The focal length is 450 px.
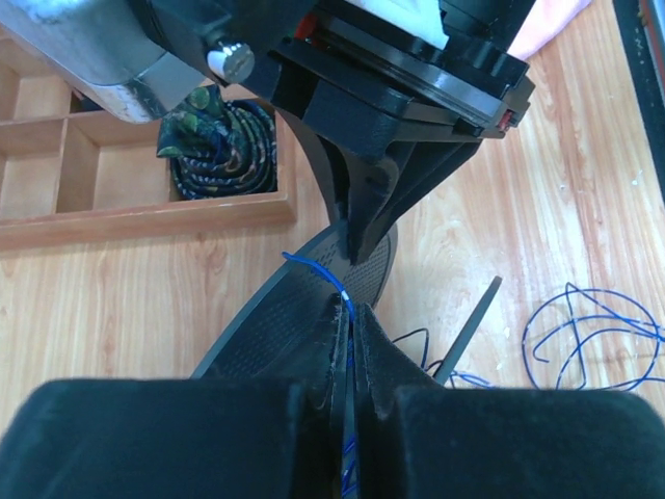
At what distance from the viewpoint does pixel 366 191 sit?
0.153m

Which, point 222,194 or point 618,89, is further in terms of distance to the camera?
point 618,89

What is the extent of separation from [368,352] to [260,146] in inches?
10.46

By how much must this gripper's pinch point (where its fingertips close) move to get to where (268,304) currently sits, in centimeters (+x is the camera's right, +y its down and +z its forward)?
(-2.8, -0.2, 0.4)

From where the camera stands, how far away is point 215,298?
35.6 centimetres

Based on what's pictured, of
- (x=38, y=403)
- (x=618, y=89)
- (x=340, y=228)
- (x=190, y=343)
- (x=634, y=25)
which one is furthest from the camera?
(x=634, y=25)

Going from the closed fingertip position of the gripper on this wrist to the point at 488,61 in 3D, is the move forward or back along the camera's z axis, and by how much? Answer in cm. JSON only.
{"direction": "back", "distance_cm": 5.4}

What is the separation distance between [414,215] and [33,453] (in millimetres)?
342

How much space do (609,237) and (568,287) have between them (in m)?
0.054

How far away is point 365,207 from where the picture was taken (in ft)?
0.532

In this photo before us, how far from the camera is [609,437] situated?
0.102 feet

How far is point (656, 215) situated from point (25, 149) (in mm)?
528

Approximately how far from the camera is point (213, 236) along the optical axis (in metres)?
0.371

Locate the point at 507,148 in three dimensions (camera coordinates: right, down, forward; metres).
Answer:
(0.147, -0.085, 0.369)

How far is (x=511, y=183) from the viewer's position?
1.180 feet

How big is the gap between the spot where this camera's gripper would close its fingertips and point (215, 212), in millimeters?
215

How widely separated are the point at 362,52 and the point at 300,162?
0.933 ft

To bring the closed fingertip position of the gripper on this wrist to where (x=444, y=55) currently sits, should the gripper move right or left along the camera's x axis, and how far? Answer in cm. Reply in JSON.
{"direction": "right", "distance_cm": 1.8}

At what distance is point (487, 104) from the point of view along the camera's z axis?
0.096 m

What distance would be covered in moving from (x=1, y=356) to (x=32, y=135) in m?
0.178

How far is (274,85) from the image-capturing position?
11.1 centimetres

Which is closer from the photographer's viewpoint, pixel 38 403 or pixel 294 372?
pixel 38 403

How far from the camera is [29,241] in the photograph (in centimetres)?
37.0

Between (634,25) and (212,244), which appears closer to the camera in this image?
(212,244)

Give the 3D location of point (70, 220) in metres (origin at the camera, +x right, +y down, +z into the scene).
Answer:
(-0.192, -0.021, 0.336)

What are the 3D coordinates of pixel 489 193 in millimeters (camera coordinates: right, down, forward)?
(128, -45, 359)

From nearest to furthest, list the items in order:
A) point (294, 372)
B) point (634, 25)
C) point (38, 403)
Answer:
point (38, 403)
point (294, 372)
point (634, 25)
